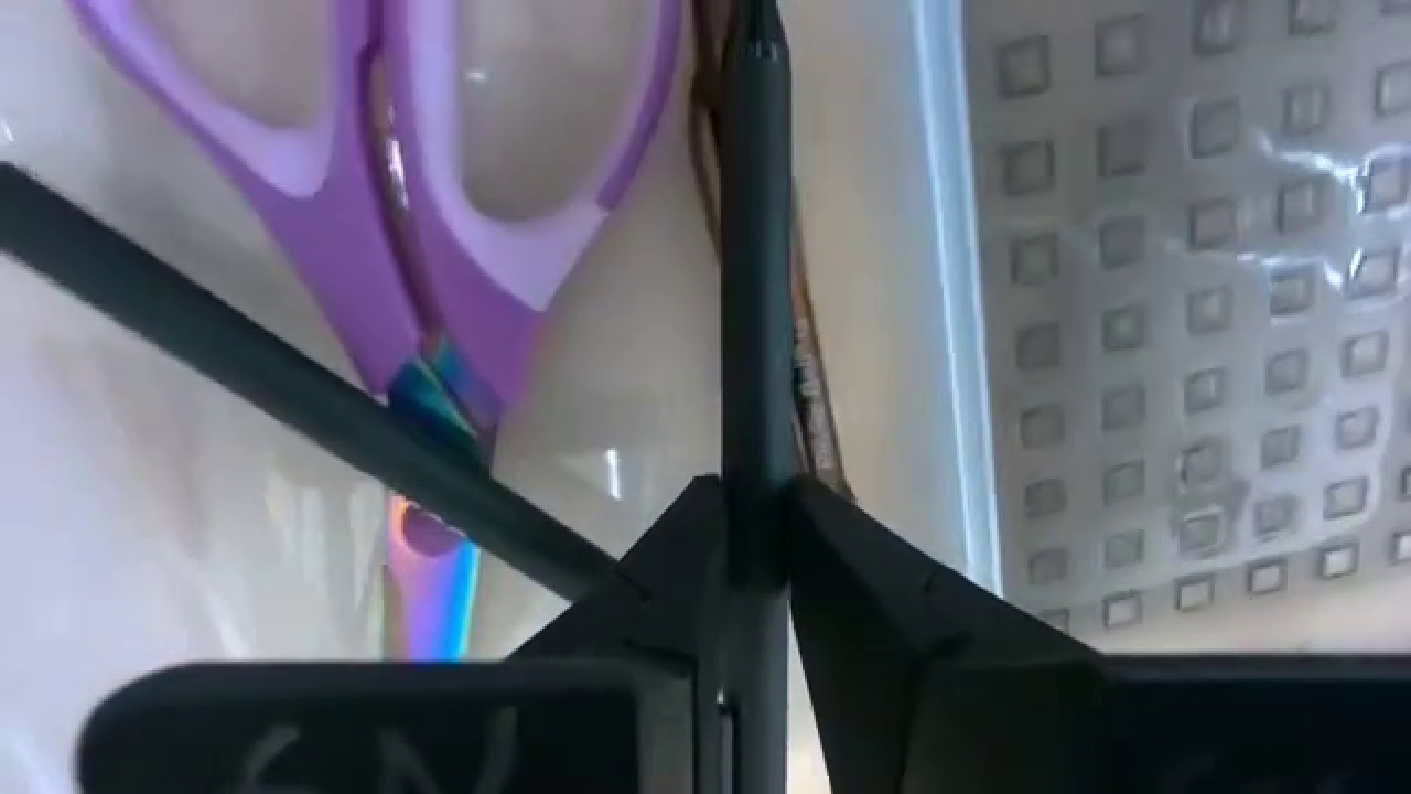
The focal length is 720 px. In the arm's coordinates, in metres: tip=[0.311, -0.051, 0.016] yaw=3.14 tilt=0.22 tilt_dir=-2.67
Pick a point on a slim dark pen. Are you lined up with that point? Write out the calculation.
Slim dark pen: at (757, 287)
Where the gripper would land: (732, 461)
Gap right in the picture ≈ -0.002 m
Gap up in the picture ≈ 0.035 m
Picture right, in the arm's axes = (cos(yaw), sin(yaw)) = (cos(3.14), sin(3.14)) = (-1.000, 0.002)
Picture up, in the arm's axes = (-sin(yaw), cos(yaw)) = (-0.002, -1.000)
Move = gap right × picture right + gap up × picture up = -0.002 × (-1.000, 0.002) + 0.035 × (-0.002, -1.000) = (0.002, -0.035) m
Goal = tip + move = (0.311, -0.051) + (0.002, -0.035) = (0.313, -0.086) m
Distance to move = √(0.002² + (-0.035)²) = 0.035 m
Lined up (within 0.02 m)? 0.035 ≥ 0.02, so no
